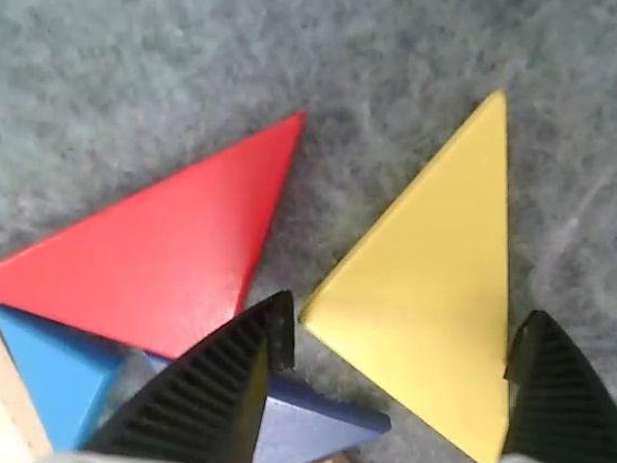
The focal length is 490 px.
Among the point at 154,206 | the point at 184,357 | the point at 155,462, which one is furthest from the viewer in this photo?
the point at 154,206

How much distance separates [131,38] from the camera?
114 millimetres

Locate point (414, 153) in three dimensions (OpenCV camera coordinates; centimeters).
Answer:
(2.4, -1.8, 11.2)

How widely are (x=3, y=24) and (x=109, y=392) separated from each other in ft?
0.315

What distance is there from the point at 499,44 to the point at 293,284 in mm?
72

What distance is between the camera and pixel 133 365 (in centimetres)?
13.8

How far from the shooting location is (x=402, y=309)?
119 mm

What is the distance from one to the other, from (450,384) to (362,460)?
0.123 ft

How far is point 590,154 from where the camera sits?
0.351 ft

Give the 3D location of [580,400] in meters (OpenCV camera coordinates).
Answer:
(0.049, 0.030, 0.089)

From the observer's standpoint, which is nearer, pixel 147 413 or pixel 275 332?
pixel 147 413

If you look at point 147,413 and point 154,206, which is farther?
point 154,206

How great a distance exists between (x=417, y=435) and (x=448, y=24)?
0.104m

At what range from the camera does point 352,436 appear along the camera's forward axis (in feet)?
0.424

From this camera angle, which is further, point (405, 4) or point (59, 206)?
point (59, 206)

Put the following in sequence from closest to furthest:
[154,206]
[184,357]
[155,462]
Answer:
[155,462]
[184,357]
[154,206]

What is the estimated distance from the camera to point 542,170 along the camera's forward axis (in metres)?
0.109

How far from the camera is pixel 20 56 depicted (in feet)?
0.389

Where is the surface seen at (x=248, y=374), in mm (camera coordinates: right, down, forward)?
(-12, 28, 97)

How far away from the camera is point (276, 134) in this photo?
4.29 inches

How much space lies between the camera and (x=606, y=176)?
108mm

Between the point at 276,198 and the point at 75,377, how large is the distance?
0.072 meters

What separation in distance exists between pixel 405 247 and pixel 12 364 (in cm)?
10.8
